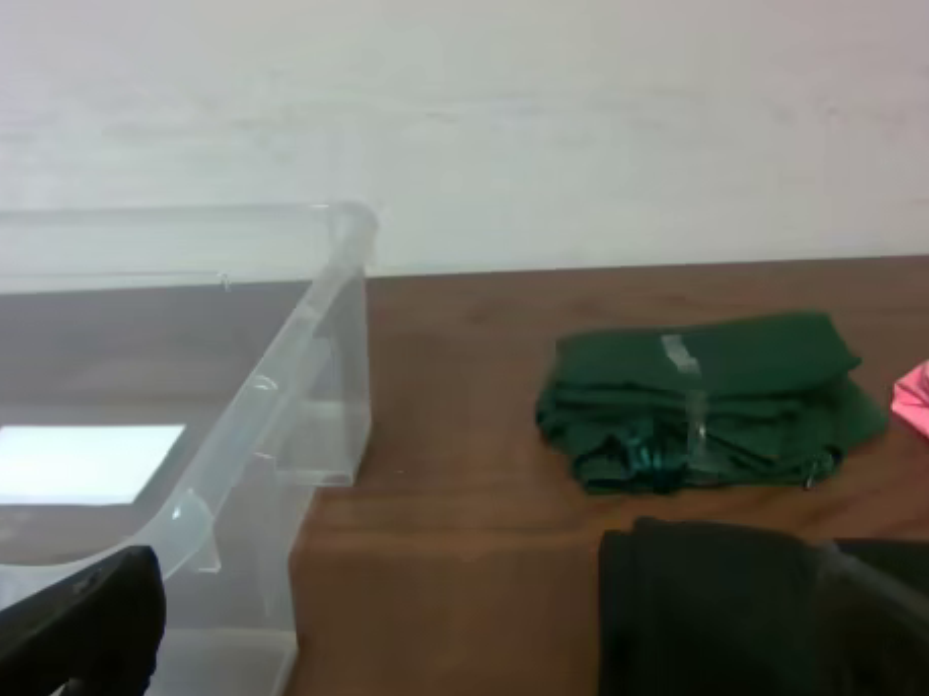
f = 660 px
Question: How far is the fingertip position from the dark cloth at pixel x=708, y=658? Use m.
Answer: 0.176

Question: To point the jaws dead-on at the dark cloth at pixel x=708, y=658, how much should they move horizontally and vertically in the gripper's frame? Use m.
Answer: 0.080 right and 0.123 down

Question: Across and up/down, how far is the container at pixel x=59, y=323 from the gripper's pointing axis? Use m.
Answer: 0.275 left and 0.080 down

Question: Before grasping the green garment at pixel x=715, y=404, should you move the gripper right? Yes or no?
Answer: Yes

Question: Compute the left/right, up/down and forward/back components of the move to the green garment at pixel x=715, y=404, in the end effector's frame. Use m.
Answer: 0.119 right, 0.092 down and 0.234 forward

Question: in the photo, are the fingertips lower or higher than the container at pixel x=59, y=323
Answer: Lower

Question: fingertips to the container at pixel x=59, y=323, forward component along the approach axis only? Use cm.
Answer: 31.8

